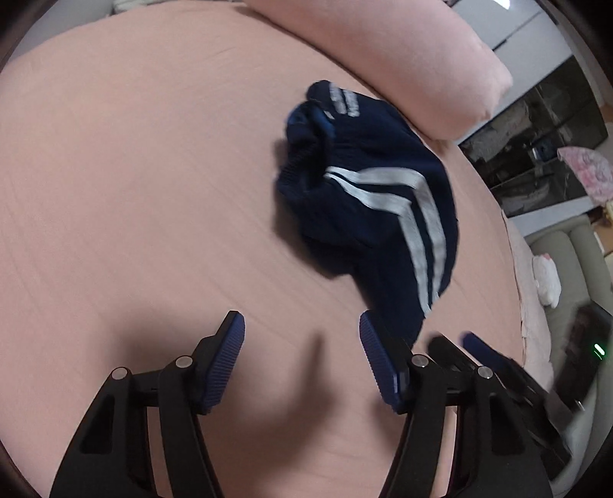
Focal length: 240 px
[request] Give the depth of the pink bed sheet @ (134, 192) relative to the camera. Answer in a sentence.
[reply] The depth of the pink bed sheet @ (134, 192) is 11.4 cm.
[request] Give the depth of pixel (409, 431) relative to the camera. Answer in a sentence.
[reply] The depth of pixel (409, 431) is 4.2 cm.
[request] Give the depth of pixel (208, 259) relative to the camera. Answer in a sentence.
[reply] The depth of pixel (208, 259) is 12.5 cm.
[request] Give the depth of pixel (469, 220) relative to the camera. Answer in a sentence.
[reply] The depth of pixel (469, 220) is 40.7 cm.
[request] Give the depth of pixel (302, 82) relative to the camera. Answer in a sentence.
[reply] The depth of pixel (302, 82) is 26.6 cm.
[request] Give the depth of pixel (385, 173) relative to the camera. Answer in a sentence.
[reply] The depth of pixel (385, 173) is 14.0 cm.
